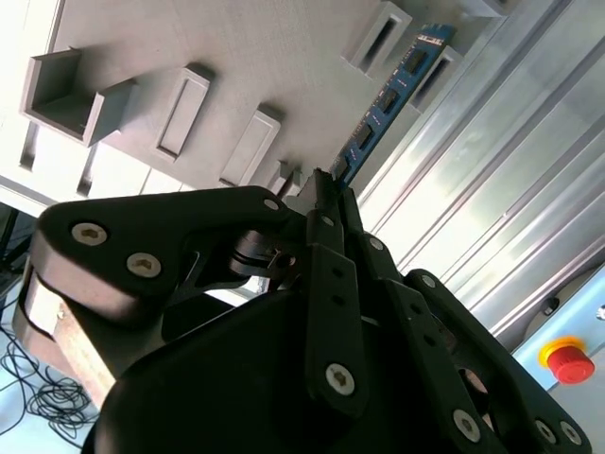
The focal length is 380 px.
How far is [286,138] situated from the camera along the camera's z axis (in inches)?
9.53

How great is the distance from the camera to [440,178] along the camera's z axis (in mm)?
262

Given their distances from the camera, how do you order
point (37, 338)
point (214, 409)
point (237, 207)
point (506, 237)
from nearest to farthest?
point (214, 409)
point (37, 338)
point (237, 207)
point (506, 237)

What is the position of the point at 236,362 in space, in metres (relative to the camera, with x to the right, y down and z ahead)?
(-0.012, 0.025, 0.068)

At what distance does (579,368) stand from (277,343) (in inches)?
12.16

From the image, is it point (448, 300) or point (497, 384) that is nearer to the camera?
point (497, 384)

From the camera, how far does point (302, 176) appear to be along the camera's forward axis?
9.91 inches

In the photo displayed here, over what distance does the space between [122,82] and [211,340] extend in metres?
0.201

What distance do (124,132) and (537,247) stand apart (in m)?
0.314

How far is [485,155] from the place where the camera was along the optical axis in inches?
10.00

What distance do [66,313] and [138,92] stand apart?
0.191 metres

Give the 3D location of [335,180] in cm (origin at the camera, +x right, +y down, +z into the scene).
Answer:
(1.5, -1.9, 16.4)

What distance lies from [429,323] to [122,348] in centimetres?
6.9

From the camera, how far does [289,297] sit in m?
0.090

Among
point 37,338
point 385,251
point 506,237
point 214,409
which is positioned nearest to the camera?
point 214,409

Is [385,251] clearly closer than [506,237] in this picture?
Yes

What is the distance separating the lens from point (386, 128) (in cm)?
15.1

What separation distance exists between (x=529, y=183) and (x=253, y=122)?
0.198 m

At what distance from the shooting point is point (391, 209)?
27.5 cm

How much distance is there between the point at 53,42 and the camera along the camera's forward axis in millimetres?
218

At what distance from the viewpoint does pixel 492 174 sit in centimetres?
26.1

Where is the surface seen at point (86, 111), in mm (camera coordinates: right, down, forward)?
(-130, -68, 225)
